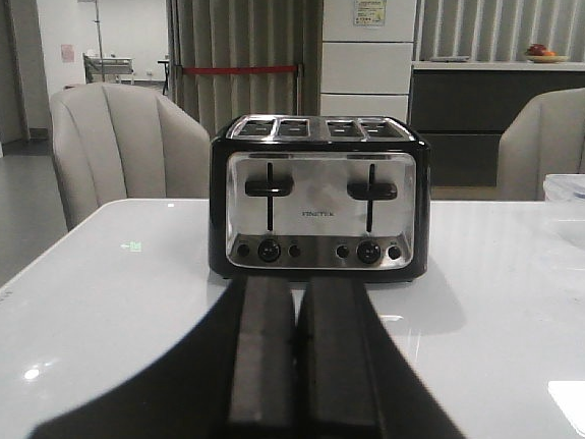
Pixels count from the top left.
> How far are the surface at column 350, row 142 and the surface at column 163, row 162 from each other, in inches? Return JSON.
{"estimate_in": 46.1}
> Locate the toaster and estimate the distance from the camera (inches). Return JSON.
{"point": [318, 208], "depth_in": 22.4}
